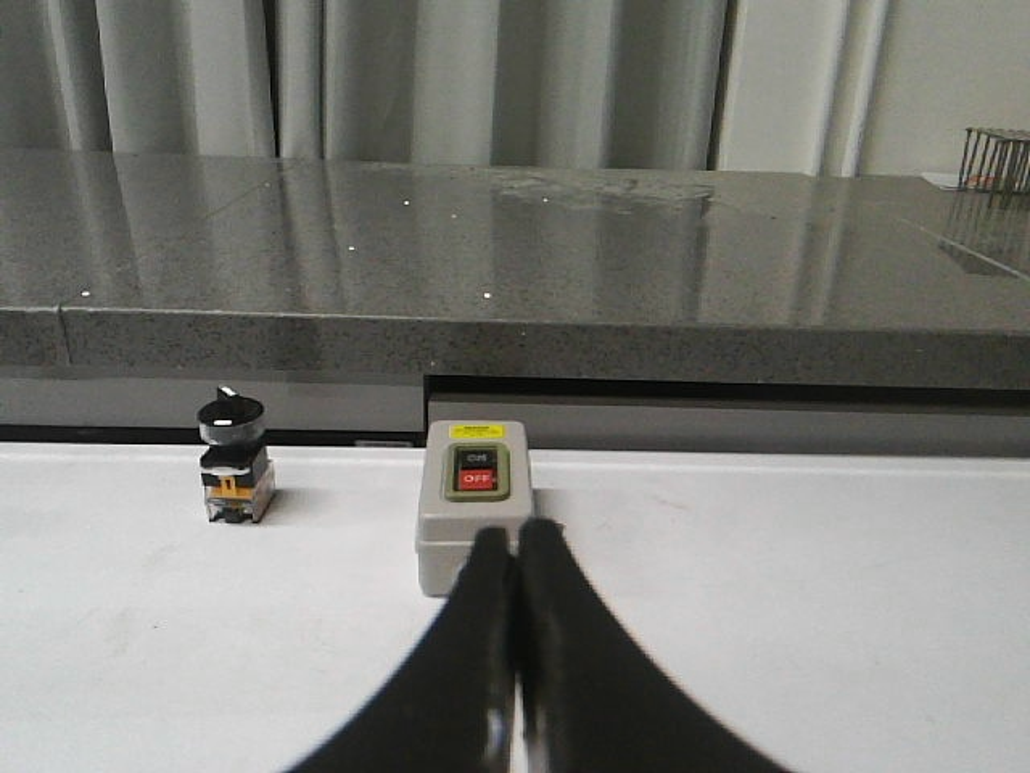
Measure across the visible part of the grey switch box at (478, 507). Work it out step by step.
Physical span ≈ 5.8 cm
Endpoints: (417, 507), (535, 507)
Span in pixels = 535 − 417 = 118 px
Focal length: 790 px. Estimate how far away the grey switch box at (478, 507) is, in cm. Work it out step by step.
Depth = focal length × physical span ÷ span in pixels = 790 × 5.8 ÷ 118 = 38.8 cm
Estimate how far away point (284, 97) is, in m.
1.048
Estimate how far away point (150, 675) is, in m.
0.350
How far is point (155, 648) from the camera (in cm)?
36.5
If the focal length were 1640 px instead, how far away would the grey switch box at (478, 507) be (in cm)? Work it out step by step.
Depth = focal length × physical span ÷ span in pixels = 1640 × 5.8 ÷ 118 = 80.6 cm
